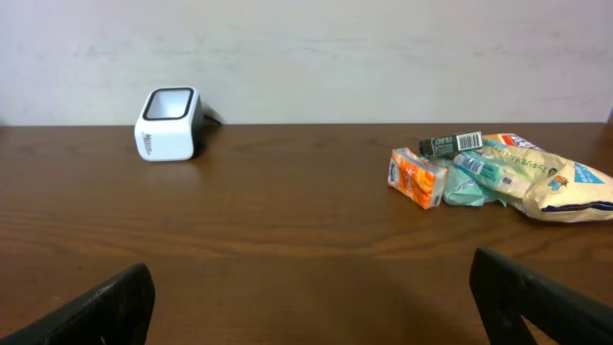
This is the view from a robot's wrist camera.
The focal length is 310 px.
> how far is the blue-green packet at x=475, y=177 off the gripper centerline, left or right?
20.1 centimetres to the right, roughly.
> Right or left: which way to slide the gripper toward the pale yellow bag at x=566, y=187?
Right for the pale yellow bag.
> Determine whether the orange little box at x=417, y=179 is positioned to the right of the gripper in the frame. Write 1 for yes and 0 for no.
1
> how far in front of the tool tip is the orange little box, along the approach
It's 26.0 centimetres.
> does the dark packet at x=450, y=144 fall within 17 centimetres of gripper tips
Write 1 for yes and 0 for no.
0
